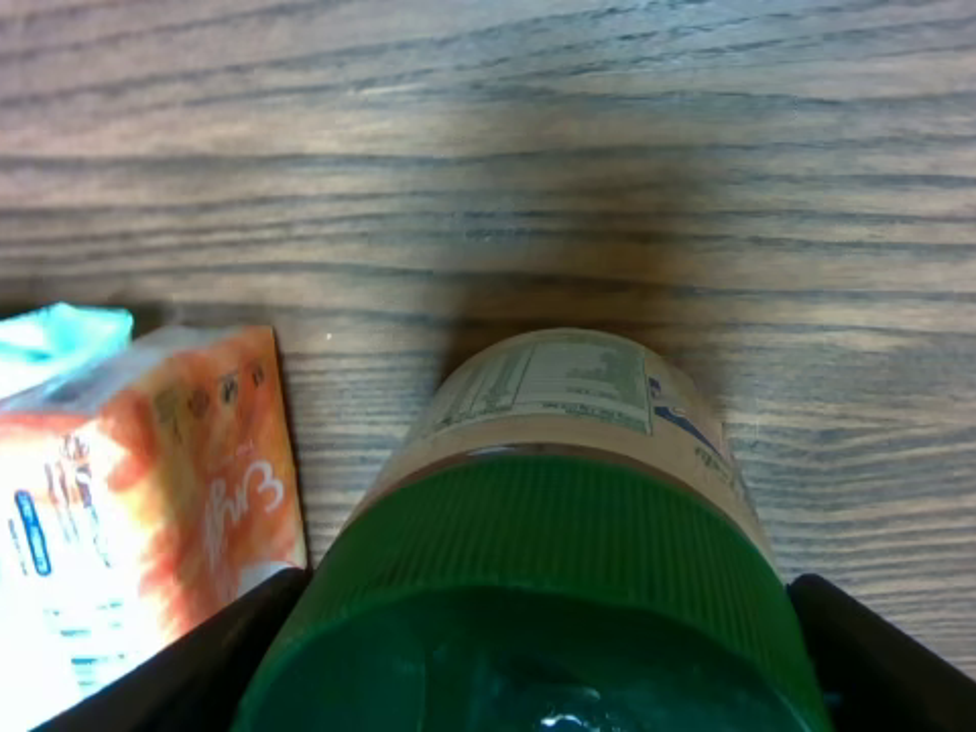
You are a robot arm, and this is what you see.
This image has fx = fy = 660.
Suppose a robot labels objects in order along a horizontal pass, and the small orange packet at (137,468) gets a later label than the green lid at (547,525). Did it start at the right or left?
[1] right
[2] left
1
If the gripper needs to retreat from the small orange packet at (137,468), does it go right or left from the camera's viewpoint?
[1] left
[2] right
2
